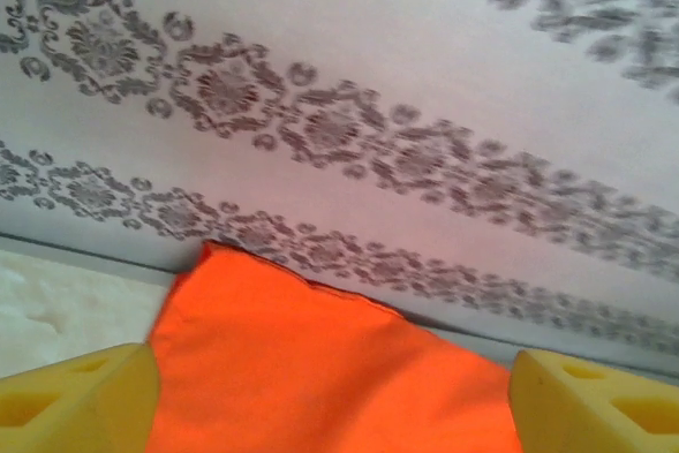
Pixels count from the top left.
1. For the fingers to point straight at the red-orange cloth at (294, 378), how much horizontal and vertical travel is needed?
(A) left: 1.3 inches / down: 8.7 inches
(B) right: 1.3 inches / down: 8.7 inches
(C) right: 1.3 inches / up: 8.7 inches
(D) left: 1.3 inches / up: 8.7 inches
A
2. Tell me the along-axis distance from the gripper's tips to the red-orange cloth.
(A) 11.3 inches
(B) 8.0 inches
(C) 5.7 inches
B
